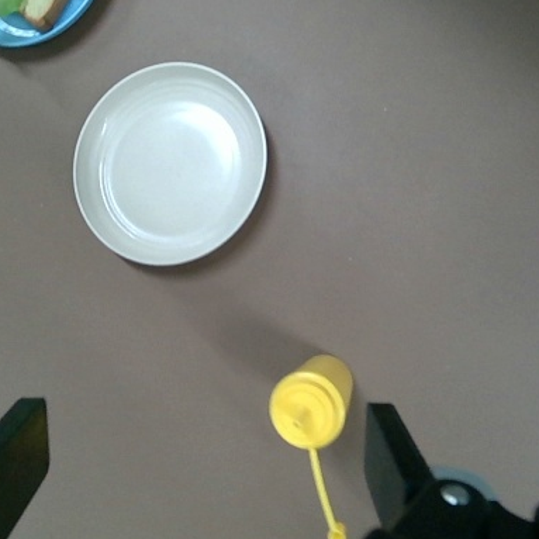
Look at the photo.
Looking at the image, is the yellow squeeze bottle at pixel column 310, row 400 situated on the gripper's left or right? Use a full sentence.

From the hand's current position, the yellow squeeze bottle at pixel column 310, row 400 is to the right.

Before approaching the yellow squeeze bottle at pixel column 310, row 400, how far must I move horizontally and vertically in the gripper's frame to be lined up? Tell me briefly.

Shift 2 inches to the right and 3 inches down.

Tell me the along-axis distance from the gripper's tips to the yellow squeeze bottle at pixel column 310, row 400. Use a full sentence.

Along where the gripper points, the separation between its tips and the yellow squeeze bottle at pixel column 310, row 400 is 7 inches.

